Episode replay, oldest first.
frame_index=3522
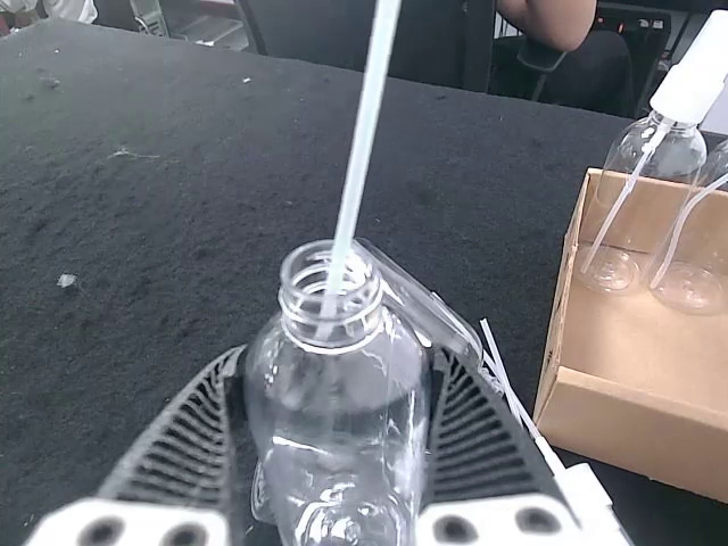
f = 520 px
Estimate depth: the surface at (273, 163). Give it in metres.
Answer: 0.476
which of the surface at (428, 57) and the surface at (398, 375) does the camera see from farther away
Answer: surface at (428, 57)
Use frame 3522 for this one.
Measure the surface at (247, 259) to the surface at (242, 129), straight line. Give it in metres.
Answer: 0.184
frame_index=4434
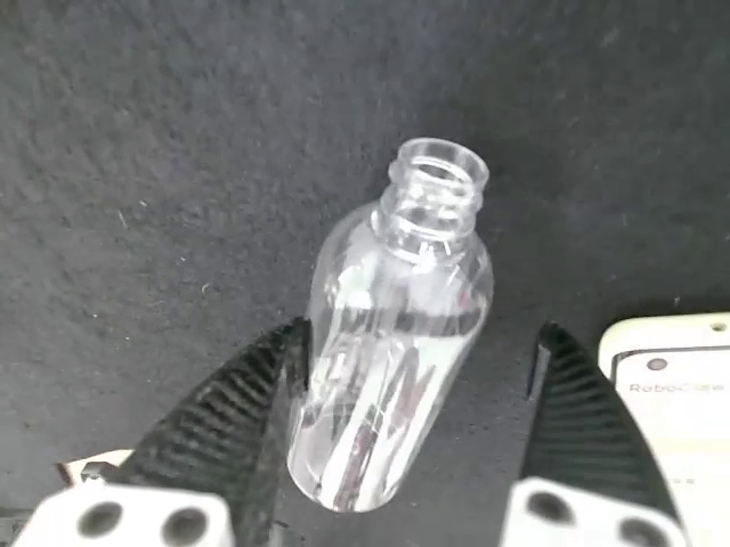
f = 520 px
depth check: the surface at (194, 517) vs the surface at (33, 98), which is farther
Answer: surface at (33, 98)
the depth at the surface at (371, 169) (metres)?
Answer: 0.129
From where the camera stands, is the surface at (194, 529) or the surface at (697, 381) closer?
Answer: surface at (194, 529)
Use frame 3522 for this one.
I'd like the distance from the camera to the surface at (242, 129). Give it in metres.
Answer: 0.518
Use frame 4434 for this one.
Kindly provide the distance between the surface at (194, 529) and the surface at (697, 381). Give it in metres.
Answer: 0.129
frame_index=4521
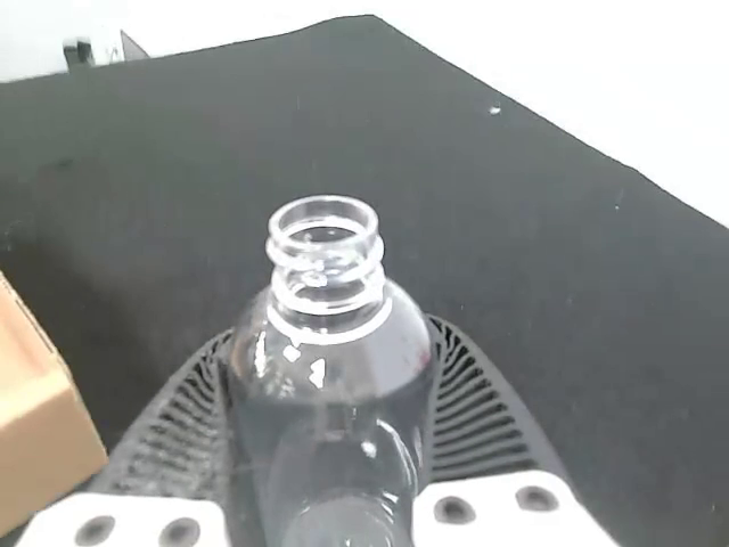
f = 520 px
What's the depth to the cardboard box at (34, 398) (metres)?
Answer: 0.144
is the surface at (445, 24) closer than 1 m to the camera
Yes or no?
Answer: yes
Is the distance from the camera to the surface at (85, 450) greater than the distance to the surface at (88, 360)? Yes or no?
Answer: no
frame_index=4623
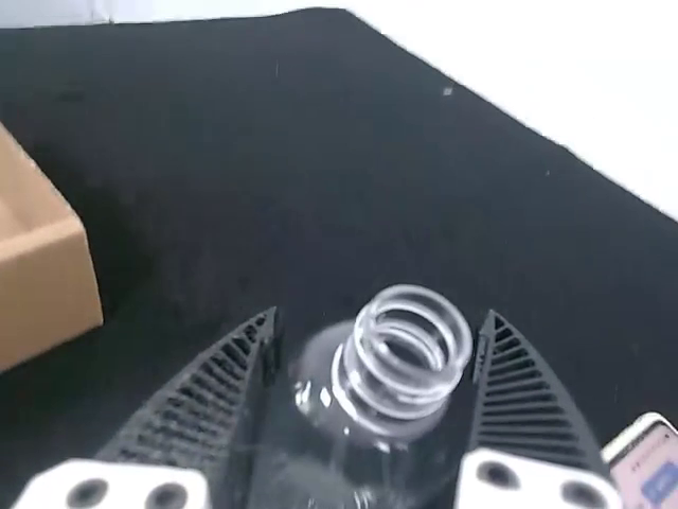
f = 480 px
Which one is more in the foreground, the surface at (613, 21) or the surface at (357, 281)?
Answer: surface at (357, 281)
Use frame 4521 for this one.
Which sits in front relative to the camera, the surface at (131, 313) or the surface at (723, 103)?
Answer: surface at (131, 313)
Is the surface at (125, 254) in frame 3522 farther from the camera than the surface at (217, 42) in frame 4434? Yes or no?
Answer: yes
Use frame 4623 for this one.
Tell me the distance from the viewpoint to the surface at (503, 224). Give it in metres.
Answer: 0.290
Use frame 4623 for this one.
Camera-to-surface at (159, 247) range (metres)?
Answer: 0.230
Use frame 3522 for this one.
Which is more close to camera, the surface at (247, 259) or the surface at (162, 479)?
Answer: surface at (162, 479)
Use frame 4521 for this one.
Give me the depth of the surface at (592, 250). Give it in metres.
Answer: 0.307
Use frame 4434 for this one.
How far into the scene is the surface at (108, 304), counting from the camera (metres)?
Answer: 0.180
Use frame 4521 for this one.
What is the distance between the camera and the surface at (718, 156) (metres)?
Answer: 0.360
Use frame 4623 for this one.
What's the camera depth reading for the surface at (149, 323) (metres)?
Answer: 0.201
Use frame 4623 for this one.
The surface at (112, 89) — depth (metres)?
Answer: 0.314
